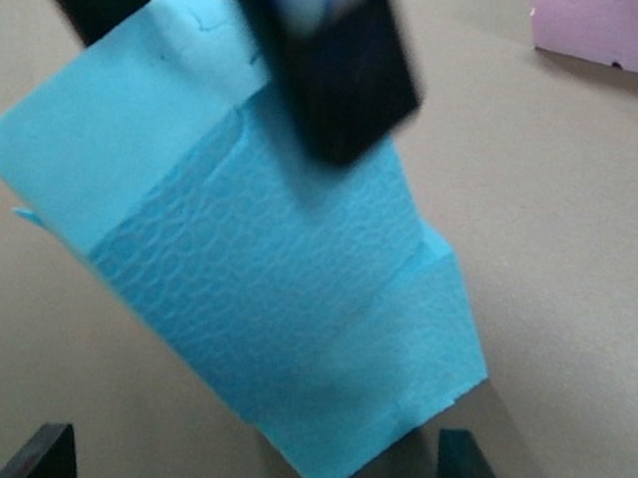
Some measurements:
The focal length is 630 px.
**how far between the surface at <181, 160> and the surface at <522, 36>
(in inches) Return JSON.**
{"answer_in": 9.5}

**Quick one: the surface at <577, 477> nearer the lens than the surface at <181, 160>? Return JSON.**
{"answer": false}

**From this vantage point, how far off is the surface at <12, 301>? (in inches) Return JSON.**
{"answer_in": 11.5}

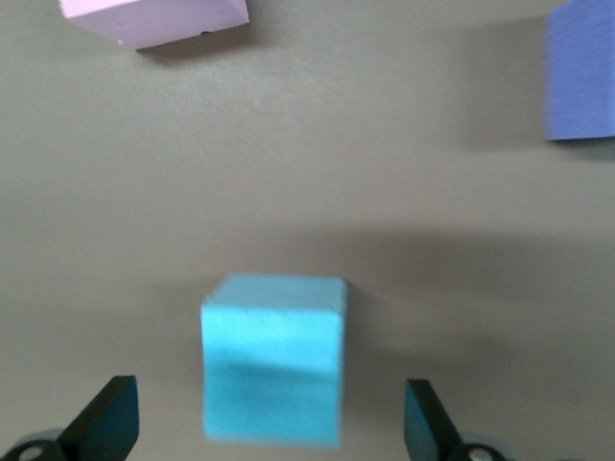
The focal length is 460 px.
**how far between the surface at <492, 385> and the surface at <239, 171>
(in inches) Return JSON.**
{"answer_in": 7.1}

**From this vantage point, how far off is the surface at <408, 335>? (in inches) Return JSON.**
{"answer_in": 9.9}

